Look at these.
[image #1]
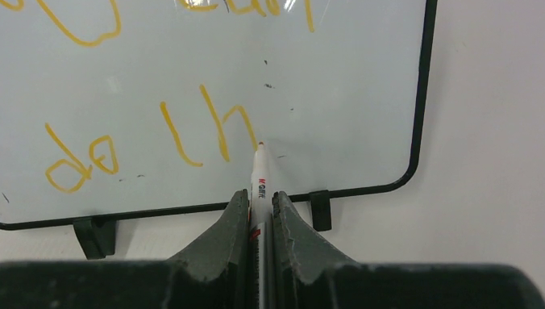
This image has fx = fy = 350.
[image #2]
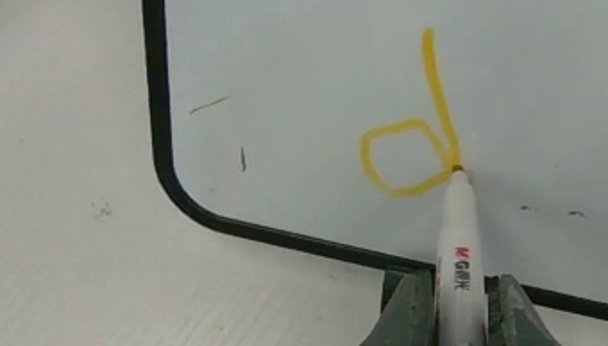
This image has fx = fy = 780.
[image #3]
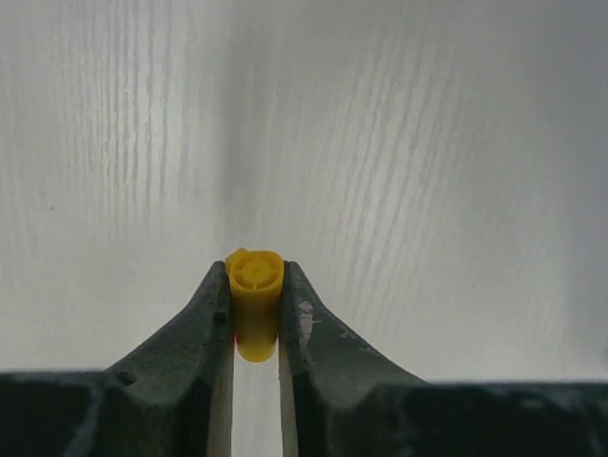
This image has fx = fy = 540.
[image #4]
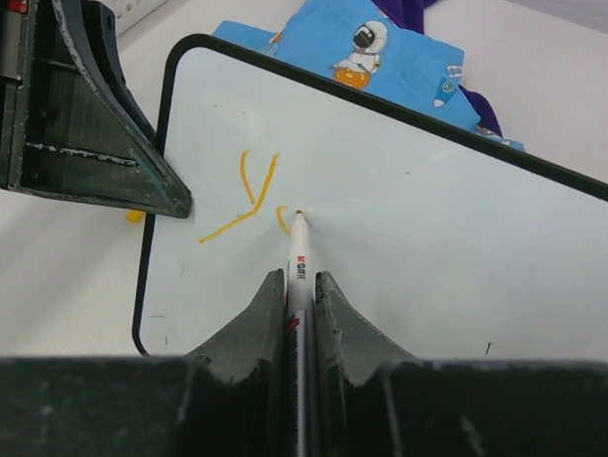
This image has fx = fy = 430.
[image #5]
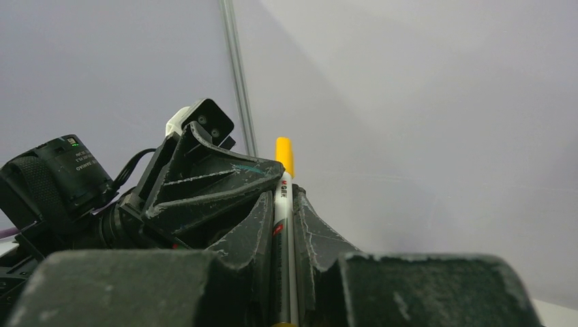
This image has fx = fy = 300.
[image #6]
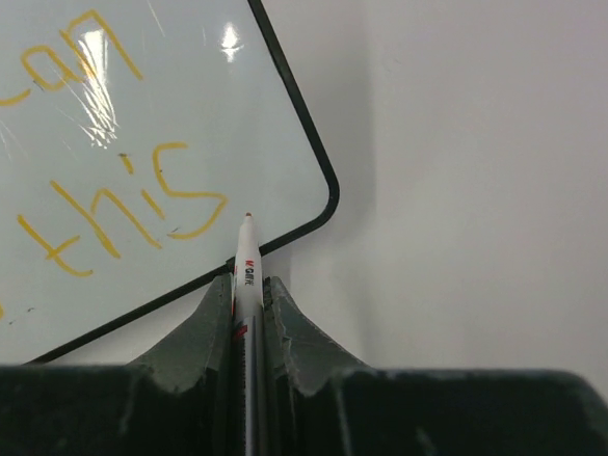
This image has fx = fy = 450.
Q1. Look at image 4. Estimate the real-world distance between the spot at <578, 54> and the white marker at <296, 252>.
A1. 0.482 meters.

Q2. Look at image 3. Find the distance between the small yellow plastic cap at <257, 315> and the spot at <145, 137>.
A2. 0.075 meters.

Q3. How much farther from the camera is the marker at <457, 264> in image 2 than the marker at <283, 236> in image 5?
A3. 0.027 meters.

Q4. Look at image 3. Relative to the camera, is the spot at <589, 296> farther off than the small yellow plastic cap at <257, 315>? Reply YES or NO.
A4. YES.

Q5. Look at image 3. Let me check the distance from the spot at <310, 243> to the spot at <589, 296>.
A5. 0.107 meters.

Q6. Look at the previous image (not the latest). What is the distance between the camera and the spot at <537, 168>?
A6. 0.556 meters.

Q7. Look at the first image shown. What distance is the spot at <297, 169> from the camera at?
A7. 0.230 meters.

